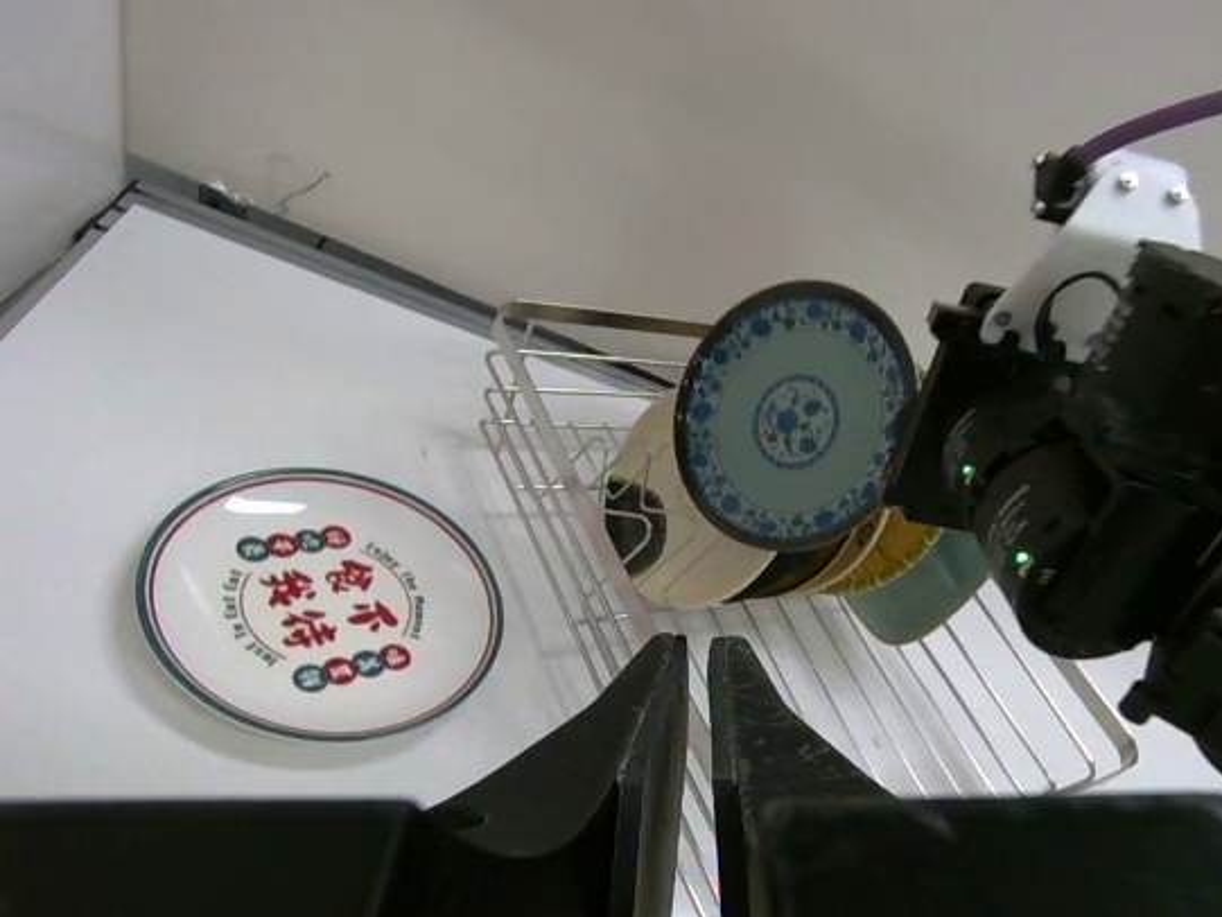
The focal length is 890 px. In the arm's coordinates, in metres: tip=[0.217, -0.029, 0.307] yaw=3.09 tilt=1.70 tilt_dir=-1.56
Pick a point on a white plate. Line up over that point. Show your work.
White plate: pixel (312, 604)
Going straight down, the gripper lands: below the picture
Offset right in the picture ≈ -0.091 m
Offset up in the picture ≈ 0.224 m
Picture right, in the arm's axes = (cos(yaw), sin(yaw)) = (cos(3.09), sin(3.09)) = (-0.999, 0.052)
Picture up, in the arm's axes = (-sin(yaw), cos(yaw)) = (-0.052, -0.999)
Move = offset right * picture right + offset up * picture up = -0.091 * (-0.999, 0.052) + 0.224 * (-0.052, -0.999) = (0.079, -0.229) m
Goal = tip + move = (0.217, -0.029) + (0.079, -0.229) = (0.296, -0.258) m
Distance to move = sqrt(0.079^2 + (-0.229)^2) = 0.242 m
Lined up to begin with (within 0.02 m)? 0.242 >= 0.02, so no
